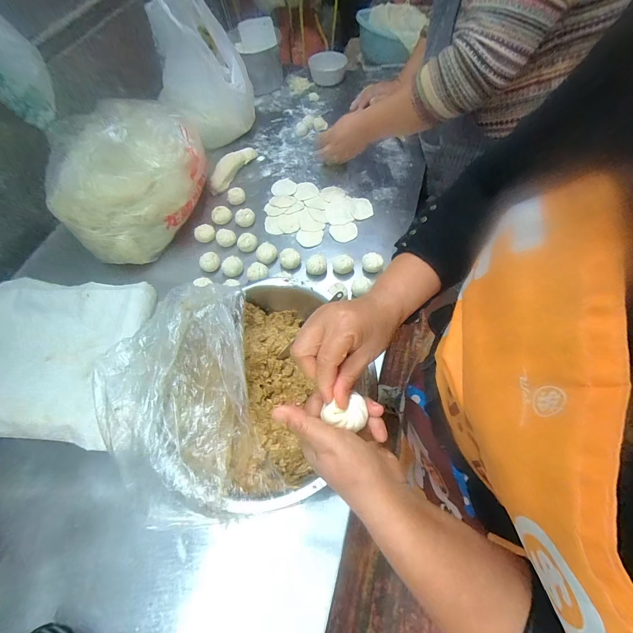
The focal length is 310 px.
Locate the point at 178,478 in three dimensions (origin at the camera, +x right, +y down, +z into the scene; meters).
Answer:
(-0.158, 0.185, 0.349)

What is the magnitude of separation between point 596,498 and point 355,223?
623 mm

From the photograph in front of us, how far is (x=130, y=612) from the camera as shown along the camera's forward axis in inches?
15.29

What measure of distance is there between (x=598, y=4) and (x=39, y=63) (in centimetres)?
94.8

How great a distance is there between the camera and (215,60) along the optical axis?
2.313ft

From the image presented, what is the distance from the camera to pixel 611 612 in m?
0.124

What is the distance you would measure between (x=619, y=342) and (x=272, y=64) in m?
1.132

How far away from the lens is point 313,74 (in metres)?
0.941

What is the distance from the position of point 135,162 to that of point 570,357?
671mm

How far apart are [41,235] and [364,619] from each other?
1388mm

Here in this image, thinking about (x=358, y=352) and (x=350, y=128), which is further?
(x=350, y=128)

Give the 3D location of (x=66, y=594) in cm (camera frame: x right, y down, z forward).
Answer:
(-32.5, 36.1, 39.8)

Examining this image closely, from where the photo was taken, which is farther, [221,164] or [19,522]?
[221,164]

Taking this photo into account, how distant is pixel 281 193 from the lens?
2.411 feet

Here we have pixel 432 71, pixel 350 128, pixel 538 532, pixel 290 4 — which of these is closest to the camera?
pixel 538 532

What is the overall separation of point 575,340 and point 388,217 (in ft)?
1.915

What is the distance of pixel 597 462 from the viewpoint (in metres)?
0.133

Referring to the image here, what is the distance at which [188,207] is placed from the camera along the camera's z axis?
0.644 metres

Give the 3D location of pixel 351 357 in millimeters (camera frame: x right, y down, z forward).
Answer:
(32, 37, 277)

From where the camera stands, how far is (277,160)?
0.807 meters

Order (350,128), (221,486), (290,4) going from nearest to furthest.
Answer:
(221,486), (350,128), (290,4)

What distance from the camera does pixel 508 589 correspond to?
0.195 meters
